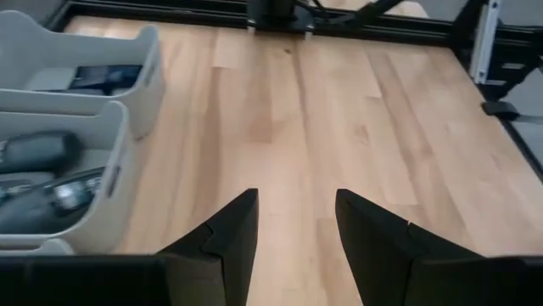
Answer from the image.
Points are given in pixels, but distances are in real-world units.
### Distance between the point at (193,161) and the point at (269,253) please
~14.2 centimeters

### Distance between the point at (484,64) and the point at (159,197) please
~59.3 centimeters

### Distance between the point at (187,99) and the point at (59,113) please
~15.4 centimeters

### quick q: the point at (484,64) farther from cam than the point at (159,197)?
Yes

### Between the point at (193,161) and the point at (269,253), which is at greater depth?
The point at (193,161)

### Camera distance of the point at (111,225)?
~24.7 centimeters

